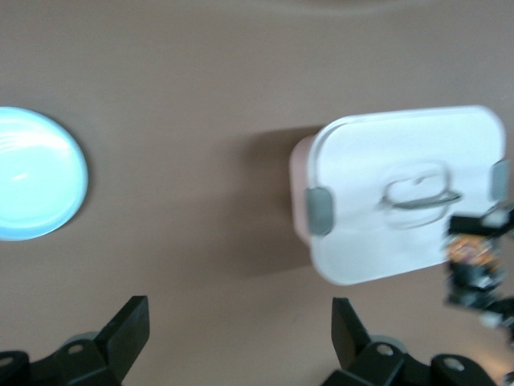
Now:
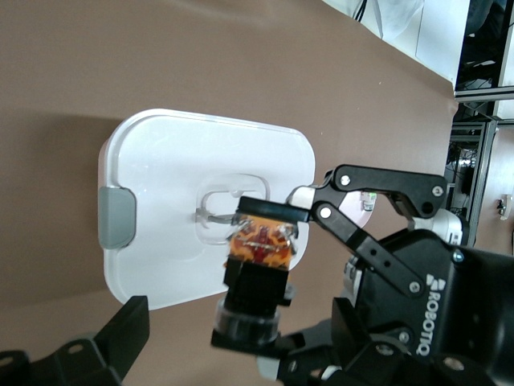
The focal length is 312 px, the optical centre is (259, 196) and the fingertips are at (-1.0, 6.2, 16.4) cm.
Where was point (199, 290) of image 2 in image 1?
[391, 269]
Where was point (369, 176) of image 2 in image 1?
out of view
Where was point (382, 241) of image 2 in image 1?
out of view
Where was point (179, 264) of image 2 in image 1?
[372, 247]
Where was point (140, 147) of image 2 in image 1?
[334, 152]
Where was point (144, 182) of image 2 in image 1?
[339, 180]
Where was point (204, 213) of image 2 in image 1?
[388, 201]
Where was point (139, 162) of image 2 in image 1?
[334, 165]
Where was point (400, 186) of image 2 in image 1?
out of view
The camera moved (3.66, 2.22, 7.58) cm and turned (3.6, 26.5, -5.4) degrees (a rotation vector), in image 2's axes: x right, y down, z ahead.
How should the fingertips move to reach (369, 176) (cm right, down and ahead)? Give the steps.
Match in image 1: out of view, so can't triangulate
Depth by eye ≈ 18.2 cm
Right of the camera = (x - centre x) × depth / focal length = (369 - 259) × 18.2 / 312 = 6.4 cm
Down from the camera = (y - centre y) × depth / focal length = (176 - 196) × 18.2 / 312 = -1.2 cm
Offset = (right, down, depth) - fingertips = (6.4, -1.2, 18.2) - (-1.0, 6.2, 16.4) = (7.4, -7.4, 1.8) cm
Between the fingers? no
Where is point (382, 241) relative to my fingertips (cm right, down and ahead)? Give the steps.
Match in image 1: out of view, so can't triangulate
Depth by eye ≈ 18.4 cm
Right of the camera = (x - centre x) × depth / focal length = (382 - 259) × 18.4 / 312 = 7.3 cm
Down from the camera = (y - centre y) × depth / focal length = (241 - 196) × 18.4 / 312 = 2.7 cm
Offset = (right, down, depth) - fingertips = (7.3, 2.7, 18.4) - (-1.0, 6.2, 16.4) = (8.3, -3.5, 2.0) cm
Between the fingers? no
